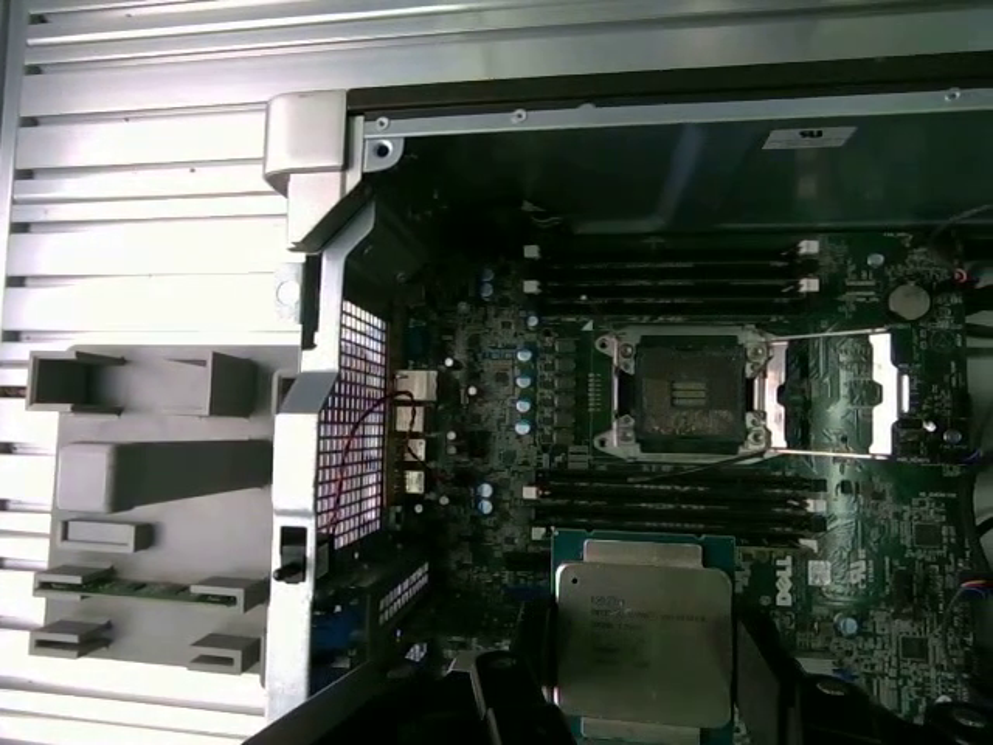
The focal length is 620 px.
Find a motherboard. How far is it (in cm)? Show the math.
Location: (756, 391)
Endpoints: (398, 471), (961, 476)
Size in the image = √((961 - 398)² + (476 - 471)²) = 563 px
True size ≈ 28.6 cm
Distance = focal length · true size / size in the image = 620 · 28.6 / 563 = 31.5 cm
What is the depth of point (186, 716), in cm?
37.4
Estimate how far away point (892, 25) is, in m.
0.339
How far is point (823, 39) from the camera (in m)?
0.344
